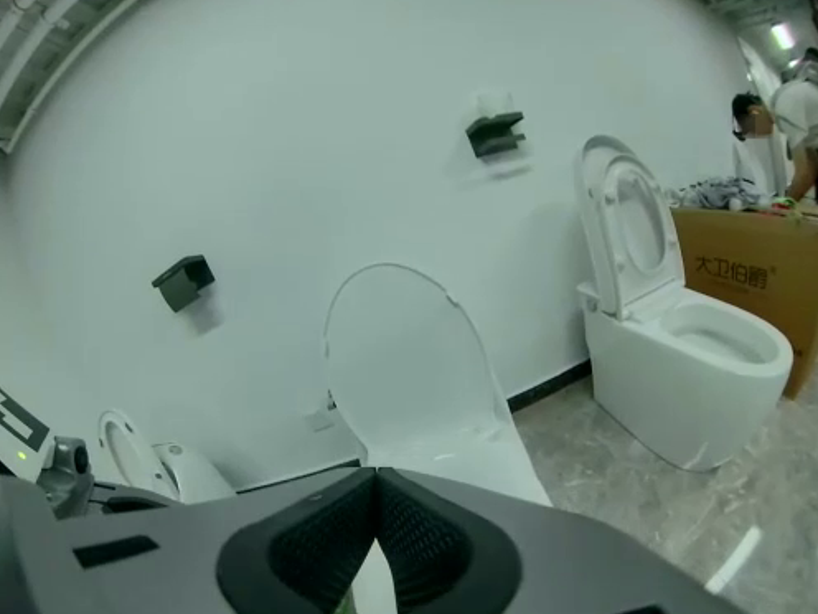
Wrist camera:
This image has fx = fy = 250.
check: width of the lid < 5.7 in? Write 1 for yes and 0 for no.
0
Estimate the camera's range to the lid.
21.1 in.
